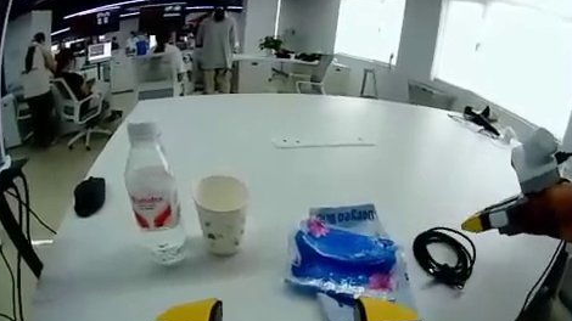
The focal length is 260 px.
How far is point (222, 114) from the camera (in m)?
0.80
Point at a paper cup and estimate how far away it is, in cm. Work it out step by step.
Pixel: (220, 196)
Endpoints: (221, 175), (221, 254)
Apparent size = 254 - 175 = 79 px
Actual size ≈ 9.8 cm
Distance from the camera = focal length * actual size / apparent size = 260 * 9.8 / 79 = 32.3 cm
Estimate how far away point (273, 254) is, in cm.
32.3
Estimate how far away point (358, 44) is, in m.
3.86
